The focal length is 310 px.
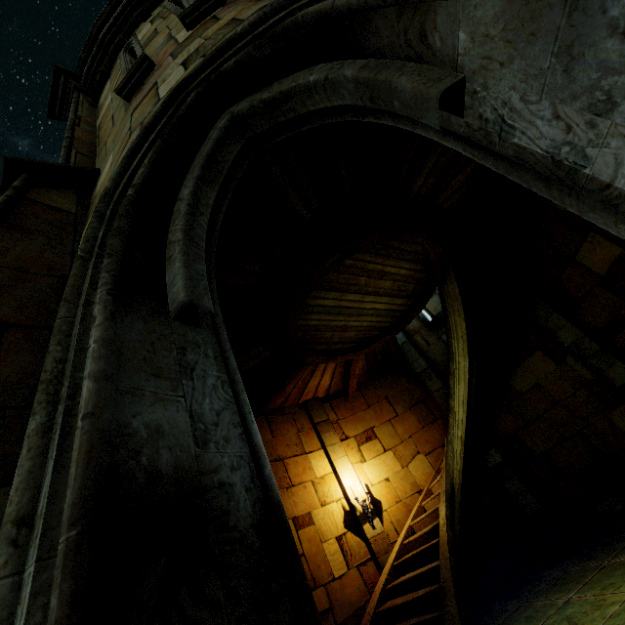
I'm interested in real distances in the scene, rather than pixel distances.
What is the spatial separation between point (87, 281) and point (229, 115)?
1264 mm

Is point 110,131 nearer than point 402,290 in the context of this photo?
Yes

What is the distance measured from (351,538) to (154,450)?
26.2 ft

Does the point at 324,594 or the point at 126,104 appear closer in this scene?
the point at 126,104

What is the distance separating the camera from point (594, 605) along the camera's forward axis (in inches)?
164

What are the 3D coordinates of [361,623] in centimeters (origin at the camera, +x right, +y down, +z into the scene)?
(94, 590, 593)

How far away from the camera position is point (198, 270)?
156cm

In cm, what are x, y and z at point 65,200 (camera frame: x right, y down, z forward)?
(-238, -108, 302)

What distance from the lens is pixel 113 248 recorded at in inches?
52.4

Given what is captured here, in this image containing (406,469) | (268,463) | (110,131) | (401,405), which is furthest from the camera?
(401,405)

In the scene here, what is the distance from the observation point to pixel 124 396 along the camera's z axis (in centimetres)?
95

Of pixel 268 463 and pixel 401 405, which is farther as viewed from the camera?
pixel 401 405

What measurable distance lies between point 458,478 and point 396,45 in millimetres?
6807

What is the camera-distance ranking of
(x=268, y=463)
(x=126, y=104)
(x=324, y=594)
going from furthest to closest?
1. (x=324, y=594)
2. (x=126, y=104)
3. (x=268, y=463)

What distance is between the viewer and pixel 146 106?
104 inches

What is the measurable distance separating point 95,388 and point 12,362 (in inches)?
52.9

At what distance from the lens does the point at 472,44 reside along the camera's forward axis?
105 cm

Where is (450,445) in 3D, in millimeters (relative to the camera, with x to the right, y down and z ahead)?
(2741, 2644, 6199)

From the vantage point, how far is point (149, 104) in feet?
8.54

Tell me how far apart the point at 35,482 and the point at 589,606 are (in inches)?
260

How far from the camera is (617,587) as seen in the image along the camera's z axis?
4262mm

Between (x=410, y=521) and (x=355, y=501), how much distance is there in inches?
51.4

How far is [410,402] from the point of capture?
9.42 meters
